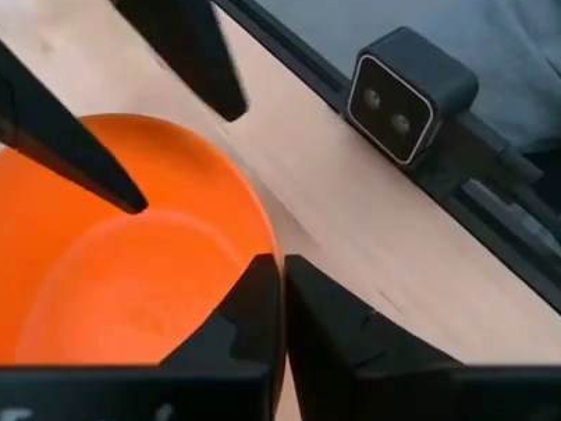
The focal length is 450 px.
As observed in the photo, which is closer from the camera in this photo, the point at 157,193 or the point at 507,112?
the point at 157,193

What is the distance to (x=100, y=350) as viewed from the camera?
0.468 feet

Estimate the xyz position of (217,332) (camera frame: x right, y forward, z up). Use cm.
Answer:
(-1.0, 6.8, -1.8)

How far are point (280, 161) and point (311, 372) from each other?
163 mm

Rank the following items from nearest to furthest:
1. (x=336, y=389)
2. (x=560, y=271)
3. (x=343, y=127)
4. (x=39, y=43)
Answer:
(x=336, y=389) → (x=560, y=271) → (x=343, y=127) → (x=39, y=43)

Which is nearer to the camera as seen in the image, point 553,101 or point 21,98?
point 21,98

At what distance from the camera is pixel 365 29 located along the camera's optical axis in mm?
1387

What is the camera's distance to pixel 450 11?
0.517m

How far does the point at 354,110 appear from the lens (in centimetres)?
22.3

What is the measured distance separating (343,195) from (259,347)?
6.47 inches

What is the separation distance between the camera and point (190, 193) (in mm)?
141

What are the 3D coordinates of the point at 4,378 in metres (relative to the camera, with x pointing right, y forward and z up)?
(-0.021, 0.033, -0.013)

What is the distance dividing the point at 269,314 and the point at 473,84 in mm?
150

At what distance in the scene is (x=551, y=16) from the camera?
18.69 inches

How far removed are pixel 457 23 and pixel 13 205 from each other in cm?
50.6

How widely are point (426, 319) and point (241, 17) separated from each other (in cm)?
20.8

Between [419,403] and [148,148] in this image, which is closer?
[419,403]

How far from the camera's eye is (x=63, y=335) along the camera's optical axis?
0.146 m

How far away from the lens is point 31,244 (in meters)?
0.147

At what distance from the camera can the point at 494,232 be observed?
8.28 inches

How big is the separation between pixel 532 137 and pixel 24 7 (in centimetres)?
50.3

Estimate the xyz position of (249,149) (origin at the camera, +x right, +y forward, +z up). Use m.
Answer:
(-0.017, 0.237, 0.032)

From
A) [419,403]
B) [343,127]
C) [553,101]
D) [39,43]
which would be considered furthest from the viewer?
[553,101]
